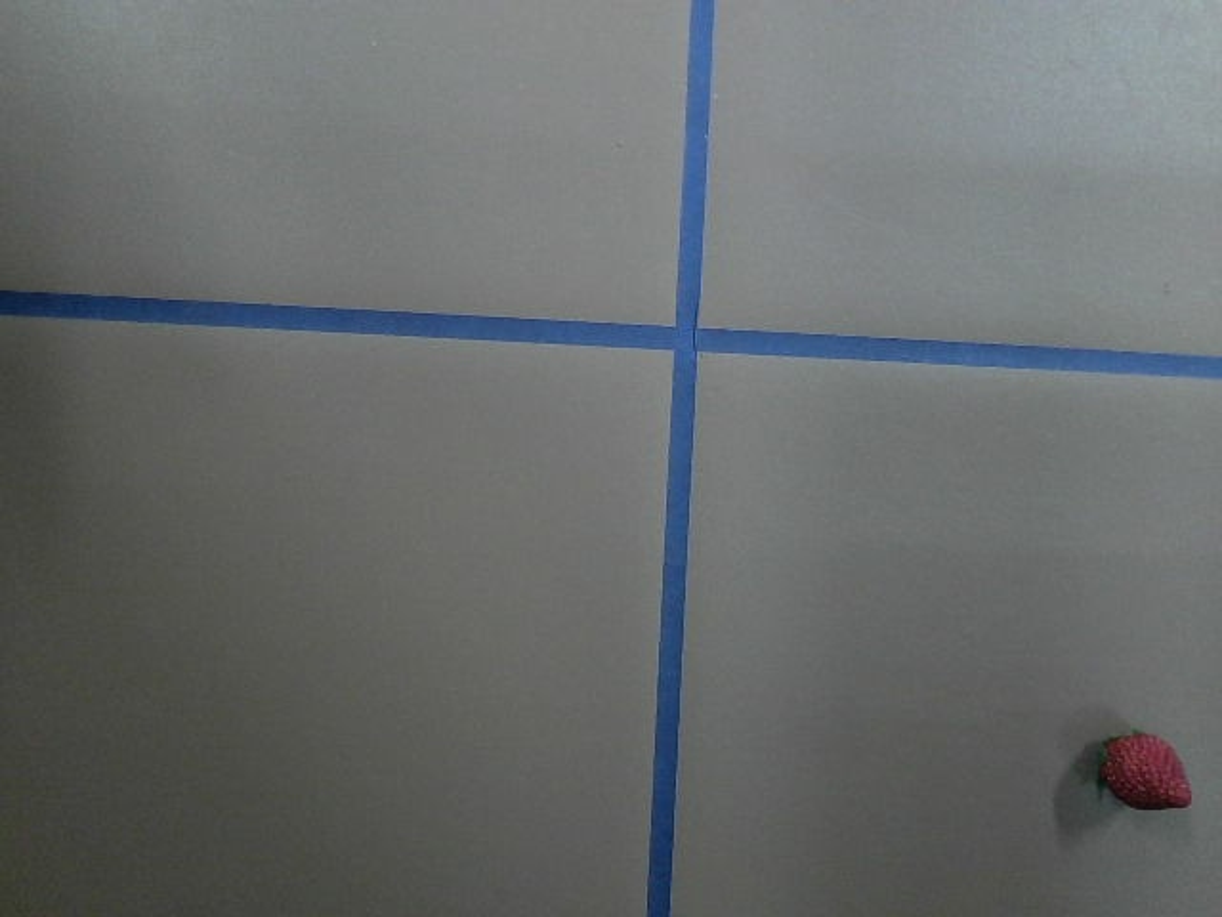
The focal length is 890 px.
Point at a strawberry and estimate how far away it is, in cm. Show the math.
Pixel: (1138, 768)
Edge pixels: (1145, 734), (1145, 809)
Size in pixels = 809 - 734 = 75 px
Physical size ≈ 2.9 cm
Depth = focal length × physical size / size in pixels = 890 × 2.9 / 75 = 34.4 cm
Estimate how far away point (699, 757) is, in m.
0.375
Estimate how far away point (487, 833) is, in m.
0.372
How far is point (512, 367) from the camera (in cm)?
36.8
